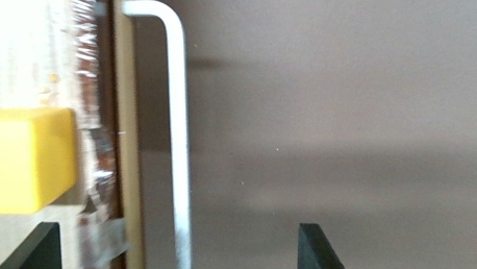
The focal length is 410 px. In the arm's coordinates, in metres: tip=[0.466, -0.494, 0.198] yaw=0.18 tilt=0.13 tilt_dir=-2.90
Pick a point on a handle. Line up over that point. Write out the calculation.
Handle: at (178, 141)
Where the gripper would land: (222, 130)
Gap right in the image ≈ -0.011 m
Gap up in the image ≈ 0.025 m (as if seen from straight overhead; perspective puts the point's pixel below the landing spot)
Image right, in the arm's axes = (cos(yaw), sin(yaw)) = (cos(0.18), sin(0.18)) = (0.984, 0.179)
Image up, in the arm's axes = (-sin(yaw), cos(yaw)) = (-0.179, 0.984)
Move = gap right * image right + gap up * image up = -0.011 * (0.984, 0.179) + 0.025 * (-0.179, 0.984) = (-0.015, 0.023) m
New position = tip + move = (0.466, -0.494) + (-0.015, 0.023) = (0.451, -0.471) m
Length of the move = sqrt((-0.015)^2 + 0.023^2) = 0.027 m
Lined up before moving (within 0.02 m)? 0.027 >= 0.02, so no
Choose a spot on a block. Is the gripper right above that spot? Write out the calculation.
Block: at (9, 160)
Where the gripper would land: (222, 130)
Gap right in the image ≈ -0.094 m
Gap up in the image ≈ 0.020 m (as if seen from straight overhead; perspective puts the point's pixel below the landing spot)
Image right, in the arm's axes = (cos(yaw), sin(yaw)) = (cos(0.18), sin(0.18)) = (0.984, 0.179)
Image up, in the arm's axes = (-sin(yaw), cos(yaw)) = (-0.179, 0.984)
Move = gap right * image right + gap up * image up = -0.094 * (0.984, 0.179) + 0.020 * (-0.179, 0.984) = (-0.096, 0.003) m
New position = tip + move = (0.466, -0.494) + (-0.096, 0.003) = (0.370, -0.491) m
Length of the move = sqrt((-0.096)^2 + 0.003^2) = 0.096 m
Lined up (within 0.02 m)? 0.096 >= 0.02, so no
